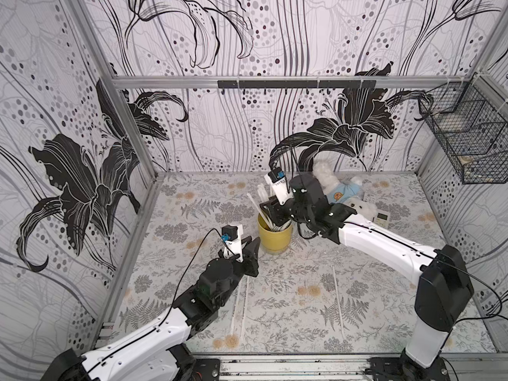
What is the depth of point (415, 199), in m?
1.148
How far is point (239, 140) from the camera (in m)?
1.156
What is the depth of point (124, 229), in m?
1.066
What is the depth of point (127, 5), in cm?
78.1
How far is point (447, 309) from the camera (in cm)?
46.5
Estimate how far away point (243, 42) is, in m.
0.860
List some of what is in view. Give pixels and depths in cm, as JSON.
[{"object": "black wire basket", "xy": [481, 132], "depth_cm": 91.1}, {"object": "aluminium base rail", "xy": [235, 373], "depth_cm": 76.5}, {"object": "black hook rail", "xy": [220, 84], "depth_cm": 92.5}, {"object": "horizontal aluminium back bar", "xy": [291, 81], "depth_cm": 96.3}]
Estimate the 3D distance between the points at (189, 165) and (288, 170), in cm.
43.8
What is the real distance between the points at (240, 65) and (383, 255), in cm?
73.7
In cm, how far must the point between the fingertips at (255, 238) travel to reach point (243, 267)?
11.2
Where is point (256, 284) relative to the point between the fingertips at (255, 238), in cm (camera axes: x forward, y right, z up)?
13.2, -0.4, -16.6
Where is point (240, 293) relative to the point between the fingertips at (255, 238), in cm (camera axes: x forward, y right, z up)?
11.0, -5.5, -19.0
